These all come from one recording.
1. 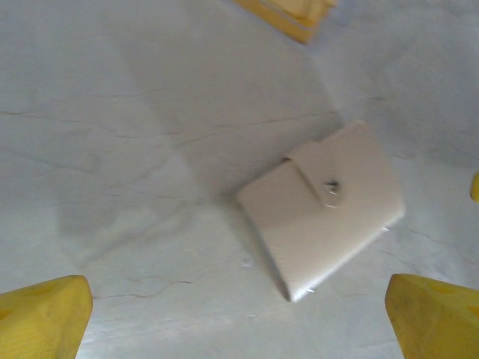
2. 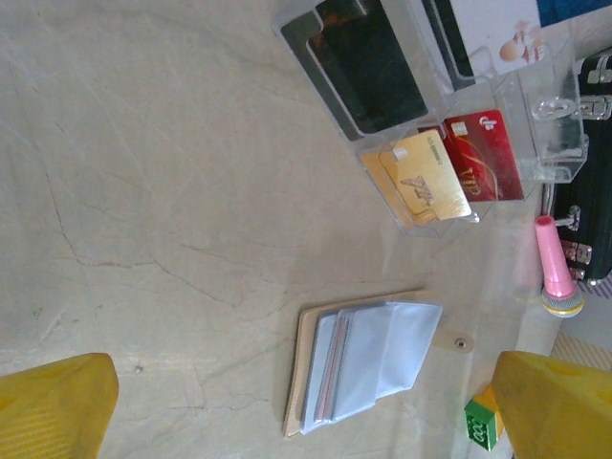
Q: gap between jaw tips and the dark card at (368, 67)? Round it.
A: Close to 18cm.
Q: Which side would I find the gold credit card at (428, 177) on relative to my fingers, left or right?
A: I'd say right.
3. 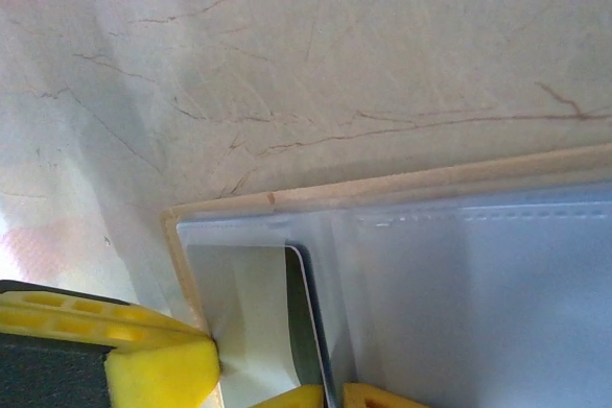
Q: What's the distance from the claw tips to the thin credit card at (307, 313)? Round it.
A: Roughly 2cm.
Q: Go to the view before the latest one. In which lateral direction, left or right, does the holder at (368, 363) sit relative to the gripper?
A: Hmm, right.
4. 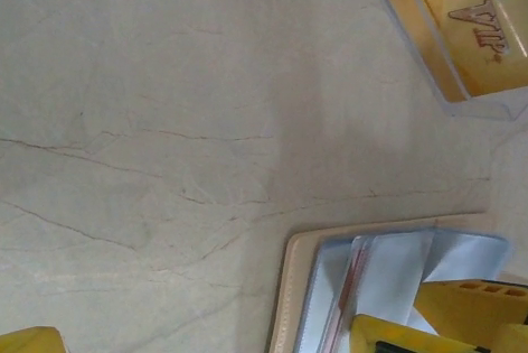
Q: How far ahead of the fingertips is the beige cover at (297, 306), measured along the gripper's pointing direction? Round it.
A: 9cm more.
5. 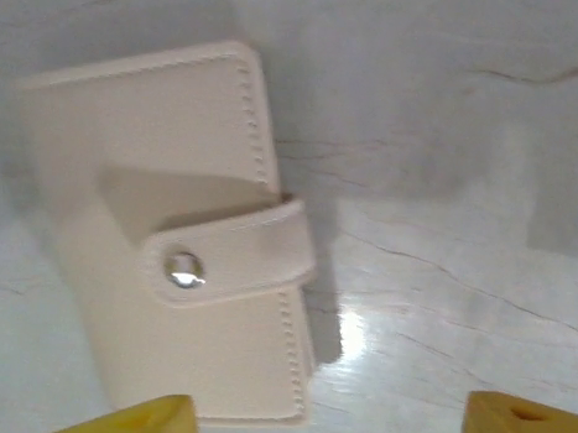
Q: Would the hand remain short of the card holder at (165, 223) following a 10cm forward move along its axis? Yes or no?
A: No.
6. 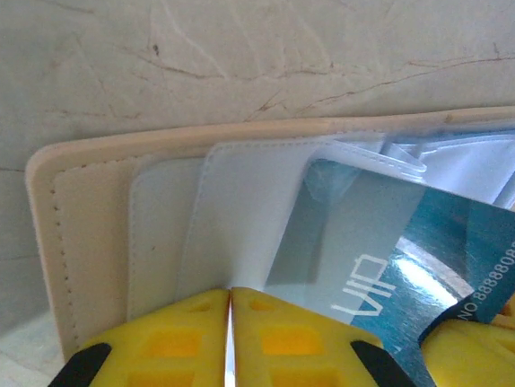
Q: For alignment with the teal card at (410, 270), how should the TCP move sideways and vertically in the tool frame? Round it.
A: 5cm right and 1cm up in the gripper frame.
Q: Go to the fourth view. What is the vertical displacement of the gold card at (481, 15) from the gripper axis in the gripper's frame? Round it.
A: Shift 6cm up to line up.
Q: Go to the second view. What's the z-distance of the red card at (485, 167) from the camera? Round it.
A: 26cm or so.
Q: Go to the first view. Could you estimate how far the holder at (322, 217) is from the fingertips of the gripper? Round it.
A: I estimate 10cm.
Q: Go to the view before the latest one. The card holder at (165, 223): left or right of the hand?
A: The card holder at (165, 223)? left.
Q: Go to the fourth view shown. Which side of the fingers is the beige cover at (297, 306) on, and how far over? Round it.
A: For the beige cover at (297, 306): 1cm right.
